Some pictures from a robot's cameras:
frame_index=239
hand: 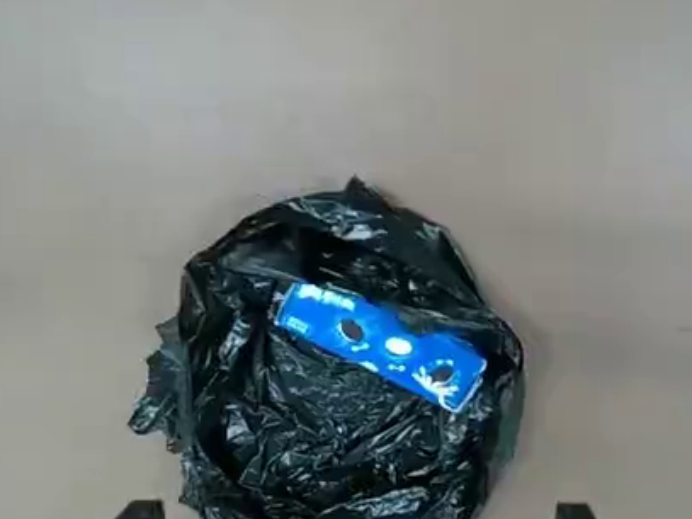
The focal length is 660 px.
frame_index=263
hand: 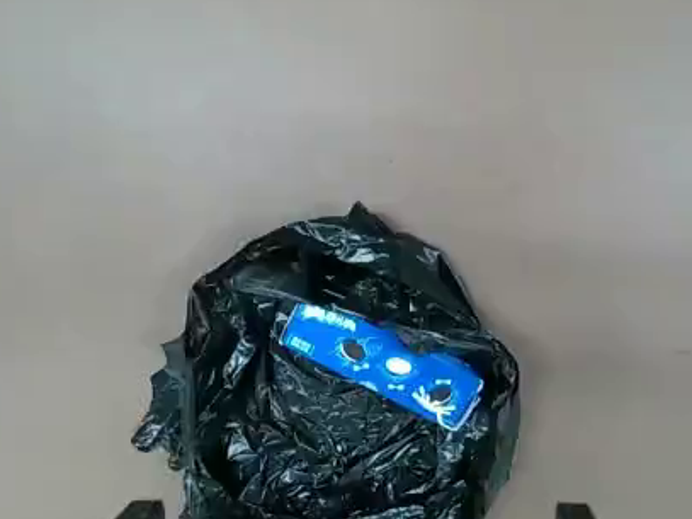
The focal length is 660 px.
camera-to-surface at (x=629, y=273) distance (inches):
23.6
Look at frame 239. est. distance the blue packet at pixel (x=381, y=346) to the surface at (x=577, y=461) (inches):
9.5
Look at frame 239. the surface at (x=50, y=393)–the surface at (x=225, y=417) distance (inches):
6.8
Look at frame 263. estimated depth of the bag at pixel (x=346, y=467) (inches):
25.1
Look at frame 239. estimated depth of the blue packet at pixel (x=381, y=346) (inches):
21.7
